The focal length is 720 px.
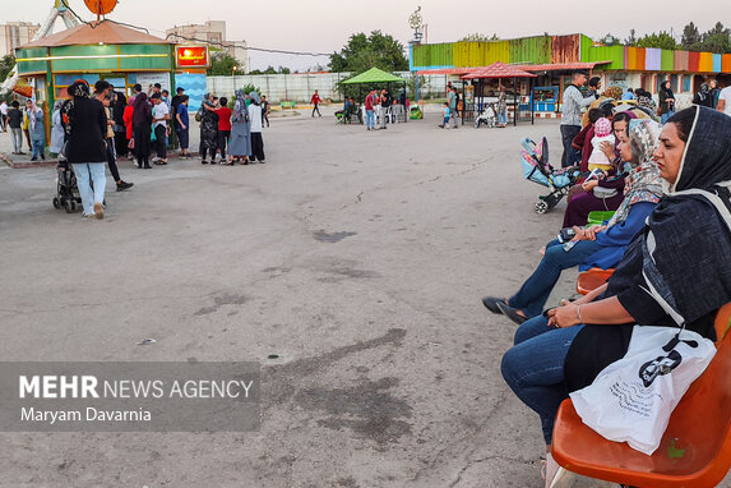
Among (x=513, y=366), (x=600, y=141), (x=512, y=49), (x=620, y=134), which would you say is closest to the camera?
(x=513, y=366)

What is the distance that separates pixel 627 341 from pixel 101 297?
187 inches

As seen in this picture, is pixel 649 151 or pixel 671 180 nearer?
pixel 671 180

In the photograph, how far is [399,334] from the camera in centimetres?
519

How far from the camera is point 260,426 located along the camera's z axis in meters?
3.84

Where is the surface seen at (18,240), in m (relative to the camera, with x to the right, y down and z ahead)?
(-4.12, -0.04, 8.64)

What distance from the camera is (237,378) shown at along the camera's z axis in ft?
14.6

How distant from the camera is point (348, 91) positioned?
1578 inches

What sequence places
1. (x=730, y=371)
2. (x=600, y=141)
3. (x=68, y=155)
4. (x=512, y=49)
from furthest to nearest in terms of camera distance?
(x=512, y=49), (x=68, y=155), (x=600, y=141), (x=730, y=371)

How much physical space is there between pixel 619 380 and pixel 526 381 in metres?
0.51

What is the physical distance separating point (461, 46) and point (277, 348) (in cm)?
3890

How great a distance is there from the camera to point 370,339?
510 centimetres

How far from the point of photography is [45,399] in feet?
13.8

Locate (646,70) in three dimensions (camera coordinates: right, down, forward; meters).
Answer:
(17.46, -10.75, 44.90)

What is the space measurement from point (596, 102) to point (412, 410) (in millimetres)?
7091

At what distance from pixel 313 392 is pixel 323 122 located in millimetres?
33007

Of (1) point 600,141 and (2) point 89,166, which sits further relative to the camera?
(2) point 89,166

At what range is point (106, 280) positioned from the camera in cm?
677

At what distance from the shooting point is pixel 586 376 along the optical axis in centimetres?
281

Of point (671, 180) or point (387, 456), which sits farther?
point (387, 456)

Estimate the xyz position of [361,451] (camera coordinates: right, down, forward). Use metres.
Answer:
(-0.02, 1.02, 3.56)

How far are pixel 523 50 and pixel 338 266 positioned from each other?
35.4m

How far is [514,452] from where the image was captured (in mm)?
3529
